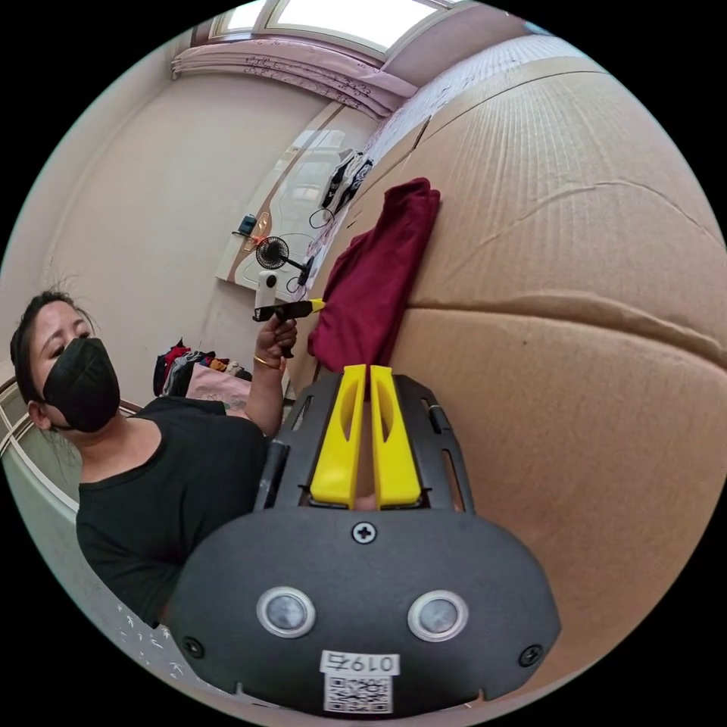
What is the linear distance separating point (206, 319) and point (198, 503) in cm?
193.6

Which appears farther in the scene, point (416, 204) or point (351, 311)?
point (351, 311)

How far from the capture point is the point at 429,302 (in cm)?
22.8

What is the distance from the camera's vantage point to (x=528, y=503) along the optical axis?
0.091 metres

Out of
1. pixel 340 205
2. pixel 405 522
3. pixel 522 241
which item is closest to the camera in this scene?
pixel 405 522

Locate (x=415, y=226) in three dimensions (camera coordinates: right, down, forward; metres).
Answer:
(0.067, -0.189, 0.239)

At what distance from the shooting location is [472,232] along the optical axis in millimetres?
188

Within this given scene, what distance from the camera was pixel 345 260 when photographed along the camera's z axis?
430mm

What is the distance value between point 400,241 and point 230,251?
1.920m

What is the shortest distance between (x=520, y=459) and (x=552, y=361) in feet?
0.214

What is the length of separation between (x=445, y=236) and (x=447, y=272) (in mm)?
64

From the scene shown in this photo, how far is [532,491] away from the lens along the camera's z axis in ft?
0.303

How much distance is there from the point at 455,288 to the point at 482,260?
0.130 feet

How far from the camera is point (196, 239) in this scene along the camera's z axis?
4.551 feet

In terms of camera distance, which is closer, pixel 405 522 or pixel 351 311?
pixel 405 522

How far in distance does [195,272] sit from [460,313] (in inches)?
89.40

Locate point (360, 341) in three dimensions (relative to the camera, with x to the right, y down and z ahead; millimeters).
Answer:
(-5, -42, 301)

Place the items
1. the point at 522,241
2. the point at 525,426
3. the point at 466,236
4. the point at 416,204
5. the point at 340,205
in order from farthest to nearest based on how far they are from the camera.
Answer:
the point at 340,205, the point at 416,204, the point at 466,236, the point at 522,241, the point at 525,426

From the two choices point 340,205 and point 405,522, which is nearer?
point 405,522

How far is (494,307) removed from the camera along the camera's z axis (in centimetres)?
15.2

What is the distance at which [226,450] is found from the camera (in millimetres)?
388

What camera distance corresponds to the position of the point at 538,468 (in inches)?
3.74

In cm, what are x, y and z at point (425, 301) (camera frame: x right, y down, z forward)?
(7.1, -7.9, 23.2)
